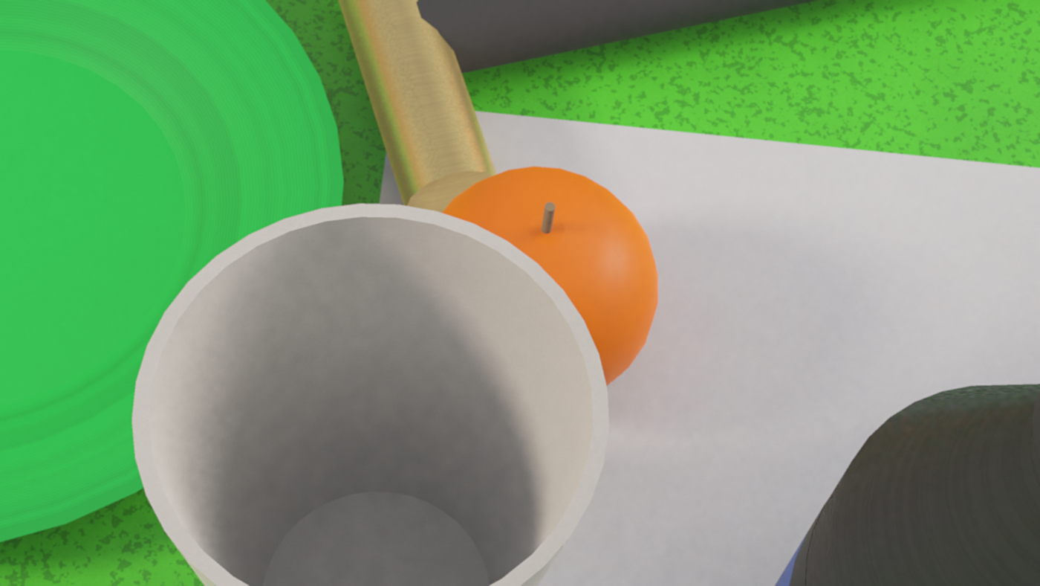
From this vantage point, how far off is pixel (325, 349)?
Answer: 35.6 cm.
From this vantage point, how far off is pixel (174, 372)?
Answer: 31.4 cm.
From this vantage point, how far off is pixel (79, 309)?
Answer: 43.3 cm.
